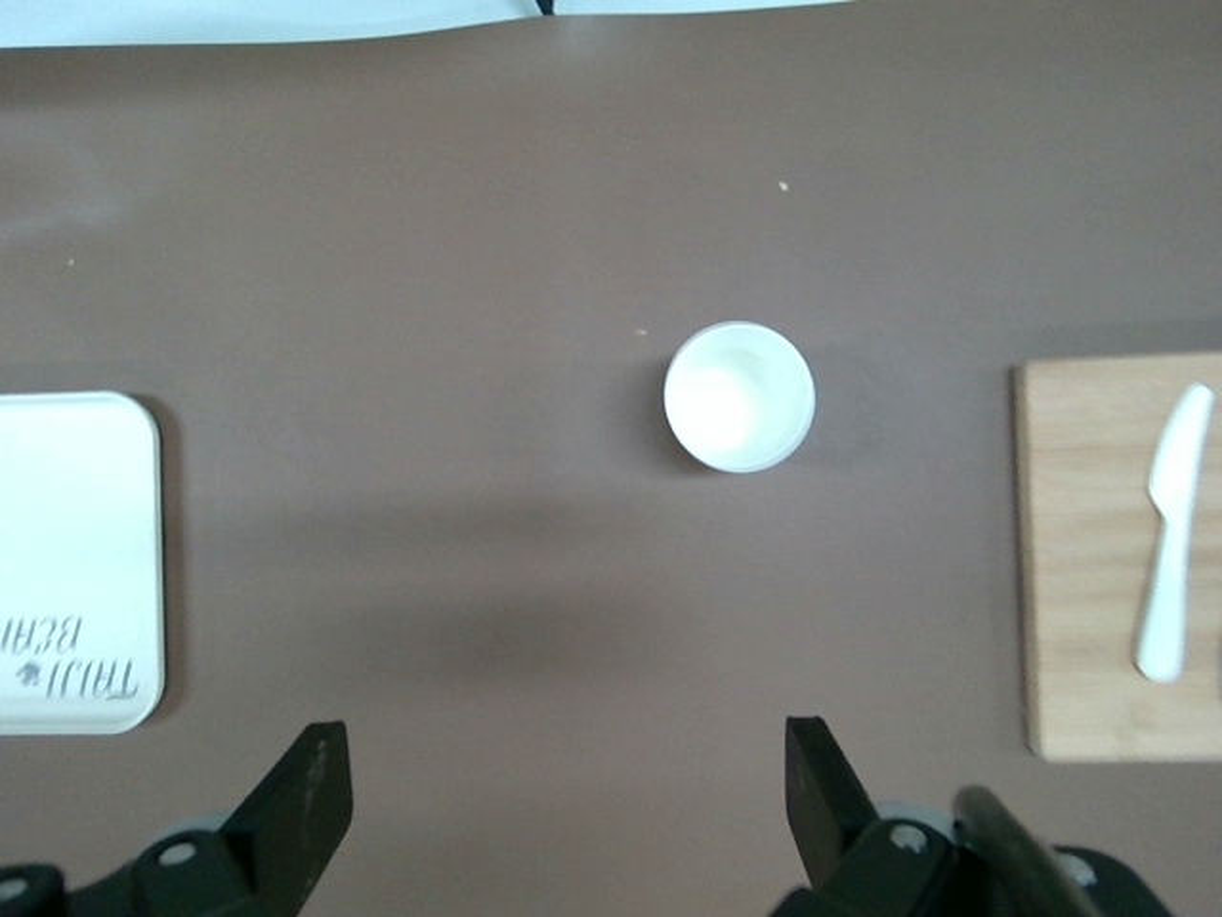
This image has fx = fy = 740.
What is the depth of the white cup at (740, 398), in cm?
42.6
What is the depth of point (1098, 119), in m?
0.447
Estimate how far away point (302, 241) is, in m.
0.478
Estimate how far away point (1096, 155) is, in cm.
44.7
